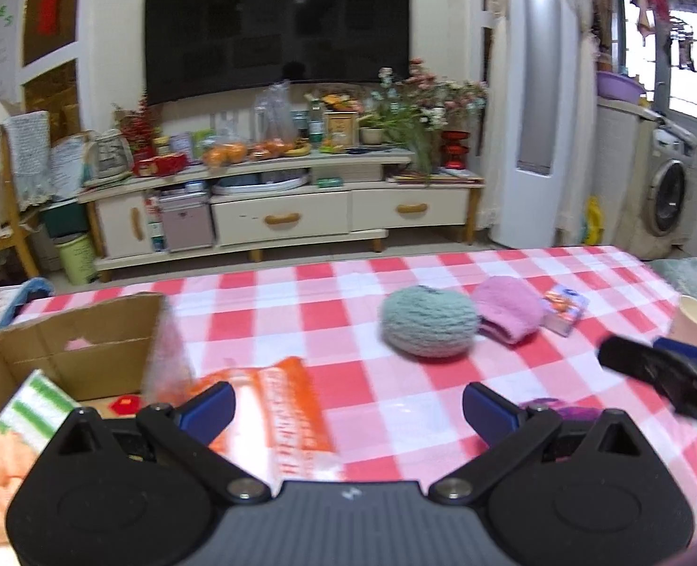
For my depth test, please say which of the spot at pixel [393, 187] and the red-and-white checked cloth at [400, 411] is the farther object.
The spot at pixel [393, 187] lies farther out.

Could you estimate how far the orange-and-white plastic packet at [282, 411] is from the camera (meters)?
It's 0.189 m away.

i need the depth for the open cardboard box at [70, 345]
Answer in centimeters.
Looks like 23.5 cm.

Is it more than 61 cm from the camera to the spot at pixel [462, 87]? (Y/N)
Y

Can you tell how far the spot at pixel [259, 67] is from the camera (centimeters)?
Roughly 123.0 cm.

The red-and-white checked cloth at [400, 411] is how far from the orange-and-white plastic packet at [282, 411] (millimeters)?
I get 119 mm.

